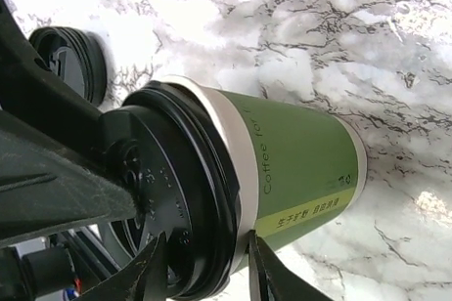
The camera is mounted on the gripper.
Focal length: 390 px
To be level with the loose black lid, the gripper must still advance 0.273 metres.
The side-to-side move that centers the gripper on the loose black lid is 0.148 metres left.
